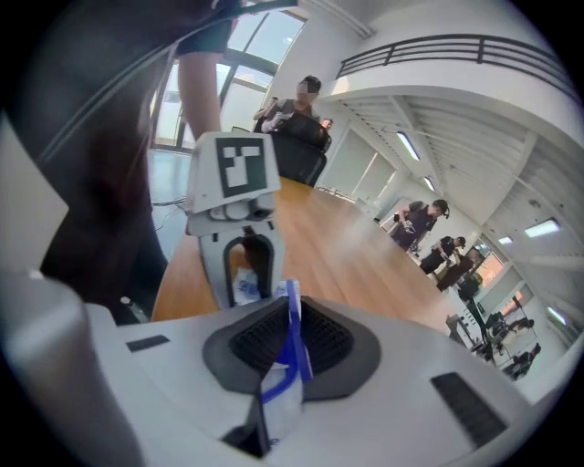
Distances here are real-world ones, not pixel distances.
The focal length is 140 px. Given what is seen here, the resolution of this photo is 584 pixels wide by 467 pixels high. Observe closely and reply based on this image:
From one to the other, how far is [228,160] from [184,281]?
0.550 feet

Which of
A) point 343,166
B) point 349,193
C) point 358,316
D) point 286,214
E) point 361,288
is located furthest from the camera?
point 349,193

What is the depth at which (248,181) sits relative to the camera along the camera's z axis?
0.13m

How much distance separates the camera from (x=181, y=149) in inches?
104.64

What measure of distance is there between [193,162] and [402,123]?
375.2 cm

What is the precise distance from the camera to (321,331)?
7.3 centimetres

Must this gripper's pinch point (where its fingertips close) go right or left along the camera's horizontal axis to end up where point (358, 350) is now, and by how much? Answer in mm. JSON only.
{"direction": "right", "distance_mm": 32}

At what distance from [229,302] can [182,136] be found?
4.35 m

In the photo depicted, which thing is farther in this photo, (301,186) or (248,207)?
(301,186)

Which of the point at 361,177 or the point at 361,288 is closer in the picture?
the point at 361,288

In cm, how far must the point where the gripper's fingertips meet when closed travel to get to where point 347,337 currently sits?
6.3

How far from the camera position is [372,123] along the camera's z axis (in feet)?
9.64

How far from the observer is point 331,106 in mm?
2814

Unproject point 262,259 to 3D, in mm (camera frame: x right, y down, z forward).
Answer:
(-46, 44, 196)

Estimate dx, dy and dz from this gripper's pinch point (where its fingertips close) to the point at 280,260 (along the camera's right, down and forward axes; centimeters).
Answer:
(-1.2, -0.9, 8.8)

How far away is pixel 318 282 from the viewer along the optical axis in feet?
0.85

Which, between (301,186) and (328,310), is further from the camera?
(301,186)

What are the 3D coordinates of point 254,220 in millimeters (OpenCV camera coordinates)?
(-49, -12, 167)

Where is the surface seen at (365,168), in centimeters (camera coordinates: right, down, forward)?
(240.8, -205.5, 408.5)

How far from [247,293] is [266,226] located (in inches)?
3.81

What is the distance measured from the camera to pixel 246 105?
8.283 feet

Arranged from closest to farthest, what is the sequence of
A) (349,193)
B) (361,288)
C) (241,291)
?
(241,291) < (361,288) < (349,193)

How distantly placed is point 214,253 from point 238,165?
3.69 inches

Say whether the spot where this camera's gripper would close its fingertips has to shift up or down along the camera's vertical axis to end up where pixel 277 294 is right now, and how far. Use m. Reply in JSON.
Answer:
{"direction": "down", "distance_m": 0.039}

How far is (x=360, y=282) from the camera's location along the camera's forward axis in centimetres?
30.9

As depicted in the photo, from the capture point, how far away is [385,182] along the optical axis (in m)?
4.53

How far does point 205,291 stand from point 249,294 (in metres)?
0.06
